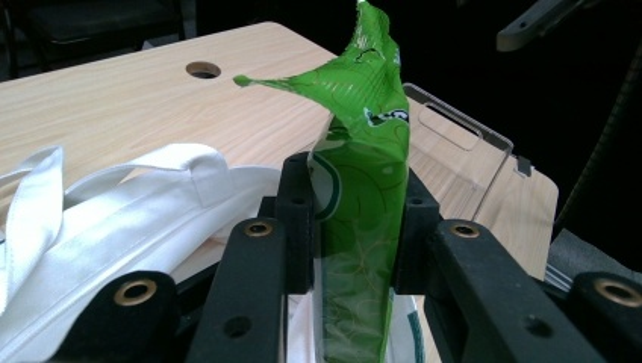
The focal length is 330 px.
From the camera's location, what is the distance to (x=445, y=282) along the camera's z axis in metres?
0.074

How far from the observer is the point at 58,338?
178mm

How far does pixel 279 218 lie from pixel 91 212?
0.569ft

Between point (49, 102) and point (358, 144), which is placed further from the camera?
point (49, 102)

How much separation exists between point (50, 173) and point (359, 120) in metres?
0.235

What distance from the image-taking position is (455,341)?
0.069m

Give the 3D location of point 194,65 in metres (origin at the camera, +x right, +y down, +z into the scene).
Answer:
(-0.189, -0.173, 0.489)

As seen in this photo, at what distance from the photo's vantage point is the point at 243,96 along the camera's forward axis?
1.512ft

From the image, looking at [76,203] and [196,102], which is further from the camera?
[196,102]

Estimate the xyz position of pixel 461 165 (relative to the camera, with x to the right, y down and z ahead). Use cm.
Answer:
(20.0, -2.3, 46.8)

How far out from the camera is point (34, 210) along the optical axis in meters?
0.185

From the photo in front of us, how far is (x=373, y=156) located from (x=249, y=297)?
39mm

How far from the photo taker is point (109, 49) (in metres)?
0.923

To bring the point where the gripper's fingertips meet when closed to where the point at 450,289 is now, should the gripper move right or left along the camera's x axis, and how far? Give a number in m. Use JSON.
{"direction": "right", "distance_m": 0.019}

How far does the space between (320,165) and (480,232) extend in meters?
0.041

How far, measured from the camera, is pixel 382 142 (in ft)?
0.242

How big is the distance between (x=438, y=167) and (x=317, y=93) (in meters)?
0.417

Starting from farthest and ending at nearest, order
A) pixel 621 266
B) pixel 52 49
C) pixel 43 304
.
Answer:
pixel 621 266 → pixel 52 49 → pixel 43 304

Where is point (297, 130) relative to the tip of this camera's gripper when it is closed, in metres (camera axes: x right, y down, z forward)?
(-0.041, -0.075, 0.325)

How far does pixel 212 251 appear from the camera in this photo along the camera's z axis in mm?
261

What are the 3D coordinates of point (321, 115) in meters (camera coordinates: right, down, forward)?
(0.001, -0.095, 0.476)

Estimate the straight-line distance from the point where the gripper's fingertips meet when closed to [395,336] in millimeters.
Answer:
129

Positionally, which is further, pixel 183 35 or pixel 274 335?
pixel 183 35

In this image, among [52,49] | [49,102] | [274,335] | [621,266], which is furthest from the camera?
[621,266]

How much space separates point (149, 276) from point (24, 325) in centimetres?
16.3

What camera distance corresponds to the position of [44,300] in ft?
0.564

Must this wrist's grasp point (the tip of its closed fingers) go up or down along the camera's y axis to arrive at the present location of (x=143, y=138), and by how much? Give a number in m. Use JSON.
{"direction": "up", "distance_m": 0.055}
